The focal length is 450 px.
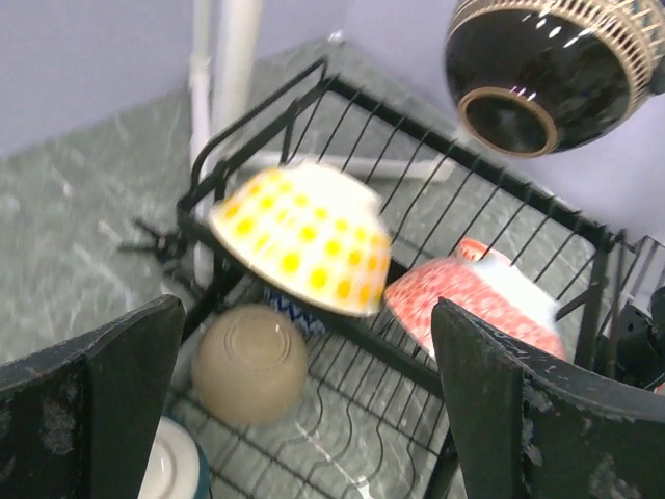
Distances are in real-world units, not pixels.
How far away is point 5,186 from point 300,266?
0.492 m

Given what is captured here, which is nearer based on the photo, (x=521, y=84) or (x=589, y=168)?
(x=521, y=84)

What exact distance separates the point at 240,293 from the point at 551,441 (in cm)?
47.3

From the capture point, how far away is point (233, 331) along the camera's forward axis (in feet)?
1.315

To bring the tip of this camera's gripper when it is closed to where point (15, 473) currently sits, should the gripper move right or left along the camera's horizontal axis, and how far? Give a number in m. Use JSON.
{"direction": "left", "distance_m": 0.040}

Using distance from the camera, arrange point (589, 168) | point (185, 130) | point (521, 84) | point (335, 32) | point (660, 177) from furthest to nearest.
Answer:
point (335, 32), point (589, 168), point (660, 177), point (185, 130), point (521, 84)

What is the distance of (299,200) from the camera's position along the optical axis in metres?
0.233

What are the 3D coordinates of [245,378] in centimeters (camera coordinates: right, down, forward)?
(-7.4, 11.1, 38.2)

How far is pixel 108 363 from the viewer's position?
97mm

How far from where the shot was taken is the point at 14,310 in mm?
447

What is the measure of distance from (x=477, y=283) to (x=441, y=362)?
112mm

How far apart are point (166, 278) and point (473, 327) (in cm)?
45.8

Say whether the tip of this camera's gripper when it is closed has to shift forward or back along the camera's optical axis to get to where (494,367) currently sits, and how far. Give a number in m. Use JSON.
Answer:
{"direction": "back", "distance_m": 0.054}

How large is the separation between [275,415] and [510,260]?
0.427 meters

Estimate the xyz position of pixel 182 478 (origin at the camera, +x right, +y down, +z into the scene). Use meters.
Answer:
(-0.112, 0.171, 0.328)

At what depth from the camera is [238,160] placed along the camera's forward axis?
0.306 m

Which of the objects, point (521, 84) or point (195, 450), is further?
point (195, 450)

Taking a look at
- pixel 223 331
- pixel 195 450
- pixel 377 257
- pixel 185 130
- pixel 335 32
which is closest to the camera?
pixel 377 257

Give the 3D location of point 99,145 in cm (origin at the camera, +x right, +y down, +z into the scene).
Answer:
(-31.8, -14.2, 60.2)

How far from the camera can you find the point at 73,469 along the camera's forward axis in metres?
0.084

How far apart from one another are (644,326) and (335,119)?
21.27 inches

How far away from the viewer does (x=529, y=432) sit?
0.260ft

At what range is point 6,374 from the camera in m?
0.081

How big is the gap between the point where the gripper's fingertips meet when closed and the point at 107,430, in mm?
69

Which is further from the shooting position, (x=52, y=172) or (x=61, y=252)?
(x=52, y=172)

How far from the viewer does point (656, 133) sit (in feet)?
2.278

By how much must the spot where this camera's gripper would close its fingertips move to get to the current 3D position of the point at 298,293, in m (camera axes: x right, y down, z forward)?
(-0.008, 0.004, 0.076)
